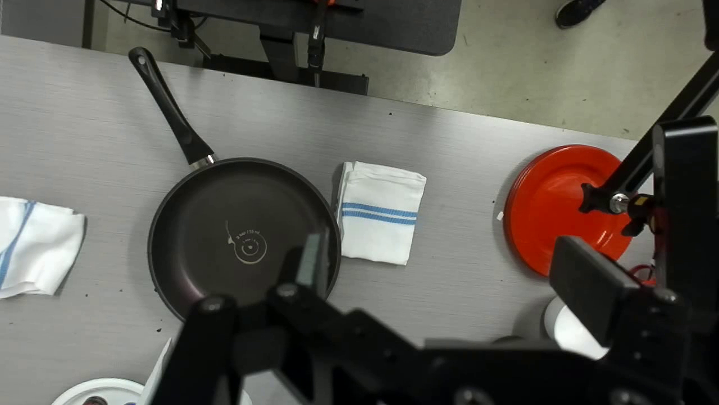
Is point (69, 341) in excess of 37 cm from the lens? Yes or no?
Yes.
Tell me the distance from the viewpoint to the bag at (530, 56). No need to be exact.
This photo doesn't show any bag.
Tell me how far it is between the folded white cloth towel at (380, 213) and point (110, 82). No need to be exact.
A string stretched from the folded white cloth towel at (380, 213) to point (110, 82) would measure 50 cm.
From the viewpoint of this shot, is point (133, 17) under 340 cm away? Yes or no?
Yes.
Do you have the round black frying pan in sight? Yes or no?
Yes.
